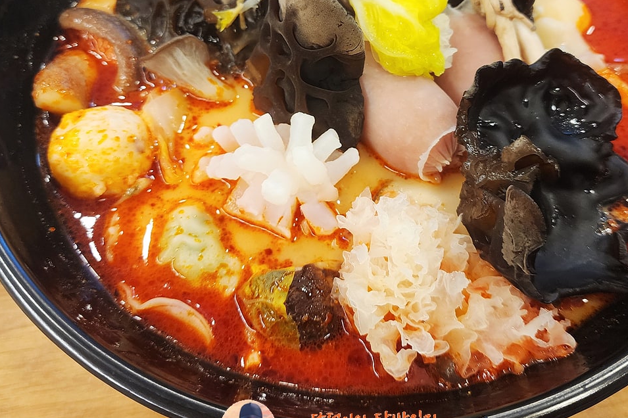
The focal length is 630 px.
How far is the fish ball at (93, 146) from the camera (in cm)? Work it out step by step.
Opposite edges: (47, 153), (153, 153)
True span ~ 3.5 cm
Apparent span = 153 - 47 = 106 px
Distance = focal length * true span / apparent span = 630 * 3.5 / 106 = 20.8 cm
